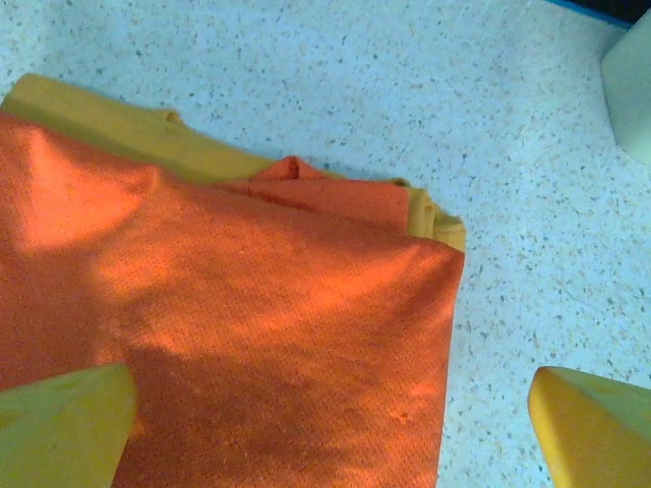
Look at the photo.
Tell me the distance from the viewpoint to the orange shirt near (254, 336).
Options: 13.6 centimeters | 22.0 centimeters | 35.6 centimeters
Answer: 13.6 centimeters
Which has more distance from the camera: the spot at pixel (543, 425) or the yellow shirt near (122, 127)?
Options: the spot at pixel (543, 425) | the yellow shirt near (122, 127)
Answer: the yellow shirt near (122, 127)
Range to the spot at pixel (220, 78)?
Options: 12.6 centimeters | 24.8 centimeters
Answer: 24.8 centimeters
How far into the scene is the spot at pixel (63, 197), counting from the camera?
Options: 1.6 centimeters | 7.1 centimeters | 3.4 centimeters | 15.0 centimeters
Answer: 15.0 centimeters
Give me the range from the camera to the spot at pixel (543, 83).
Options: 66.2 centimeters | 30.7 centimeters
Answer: 30.7 centimeters
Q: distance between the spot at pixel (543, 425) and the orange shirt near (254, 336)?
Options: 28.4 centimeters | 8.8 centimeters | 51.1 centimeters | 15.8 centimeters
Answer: 8.8 centimeters
